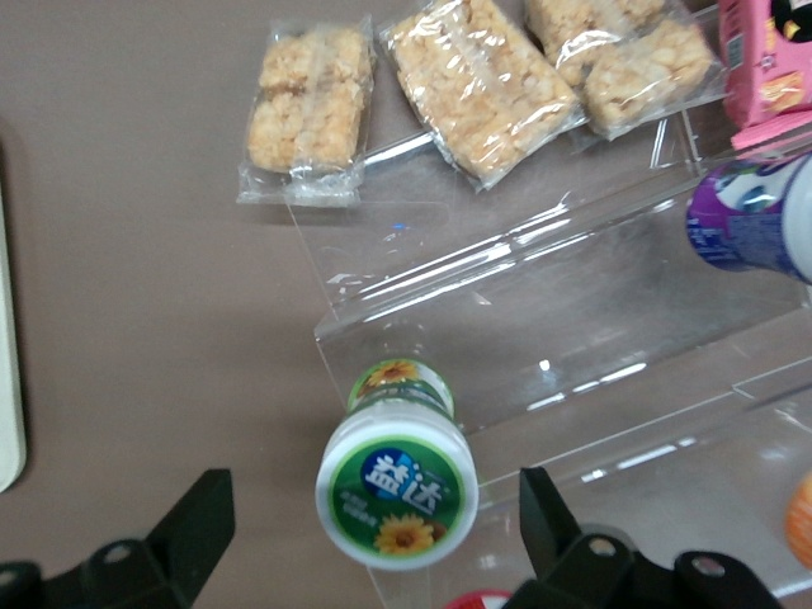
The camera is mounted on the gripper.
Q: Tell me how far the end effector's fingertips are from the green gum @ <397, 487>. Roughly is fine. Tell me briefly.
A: Estimated at 9mm.
